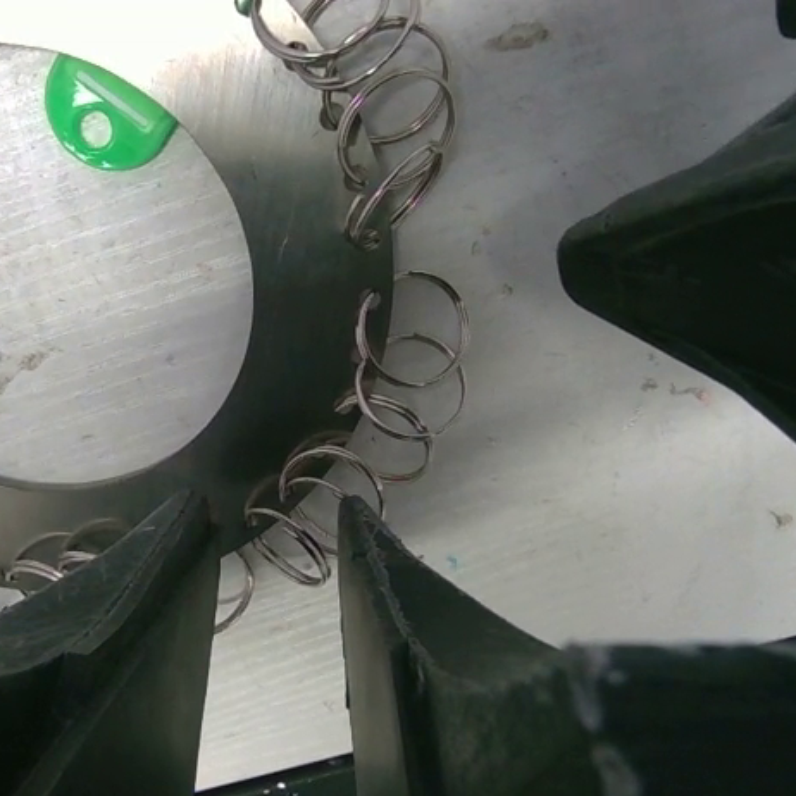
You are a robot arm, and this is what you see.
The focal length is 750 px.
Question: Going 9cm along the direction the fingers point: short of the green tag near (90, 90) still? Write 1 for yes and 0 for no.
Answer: 0

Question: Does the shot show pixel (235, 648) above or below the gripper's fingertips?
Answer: below

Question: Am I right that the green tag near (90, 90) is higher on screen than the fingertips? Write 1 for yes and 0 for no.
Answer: 1

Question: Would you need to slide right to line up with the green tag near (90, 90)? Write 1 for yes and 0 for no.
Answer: 0

